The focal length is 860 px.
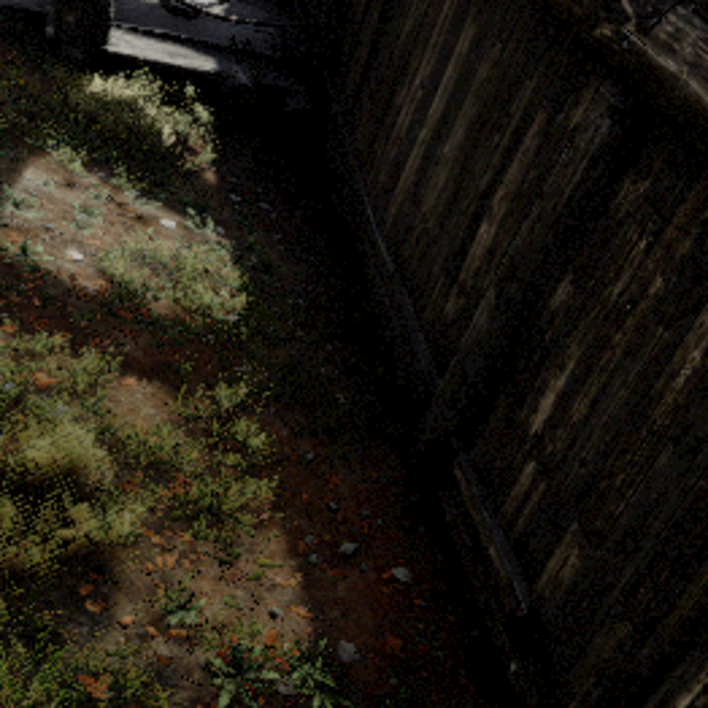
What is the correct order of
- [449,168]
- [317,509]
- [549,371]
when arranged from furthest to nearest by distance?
1. [449,168]
2. [317,509]
3. [549,371]

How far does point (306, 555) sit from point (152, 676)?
100cm

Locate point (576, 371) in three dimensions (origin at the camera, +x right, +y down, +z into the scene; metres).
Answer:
(1.05, 0.09, 3.92)

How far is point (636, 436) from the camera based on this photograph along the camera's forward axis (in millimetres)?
3442

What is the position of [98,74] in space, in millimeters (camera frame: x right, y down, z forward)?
(-2062, -2327, 8335)

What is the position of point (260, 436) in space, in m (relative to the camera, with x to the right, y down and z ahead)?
(-0.46, 0.47, 4.86)

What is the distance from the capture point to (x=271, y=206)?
7.72 meters

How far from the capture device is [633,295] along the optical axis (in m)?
3.63

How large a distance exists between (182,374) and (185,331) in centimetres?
49

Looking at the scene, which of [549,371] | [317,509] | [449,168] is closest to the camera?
[549,371]

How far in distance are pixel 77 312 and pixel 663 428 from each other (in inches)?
143

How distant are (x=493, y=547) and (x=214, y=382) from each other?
1996 millimetres

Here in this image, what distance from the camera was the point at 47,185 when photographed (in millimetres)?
6576

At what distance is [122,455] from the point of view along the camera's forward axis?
15.2ft

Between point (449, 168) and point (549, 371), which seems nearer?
point (549, 371)

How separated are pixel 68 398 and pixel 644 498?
299cm

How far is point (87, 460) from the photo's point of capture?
14.0ft

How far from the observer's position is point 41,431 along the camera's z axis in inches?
168

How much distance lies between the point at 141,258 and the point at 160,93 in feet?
9.10

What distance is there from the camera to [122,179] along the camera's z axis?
6.96 metres

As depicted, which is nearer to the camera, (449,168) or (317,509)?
(317,509)

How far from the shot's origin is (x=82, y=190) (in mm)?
6741
